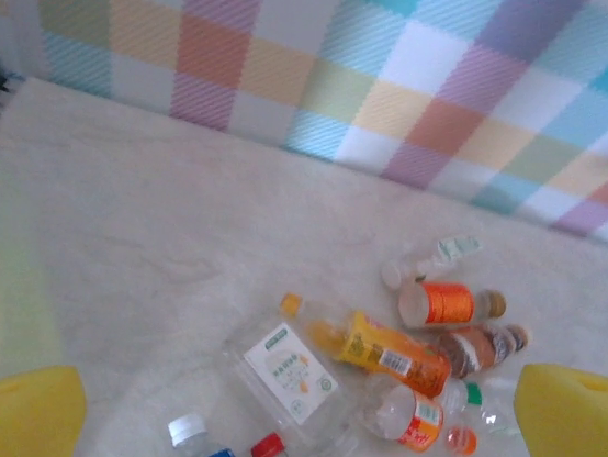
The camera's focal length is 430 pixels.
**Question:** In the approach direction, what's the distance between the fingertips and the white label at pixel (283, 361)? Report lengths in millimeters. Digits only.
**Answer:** 266

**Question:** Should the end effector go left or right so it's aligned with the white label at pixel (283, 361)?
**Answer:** left

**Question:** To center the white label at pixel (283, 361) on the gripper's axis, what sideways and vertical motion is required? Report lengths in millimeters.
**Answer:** 12 left; 245 down

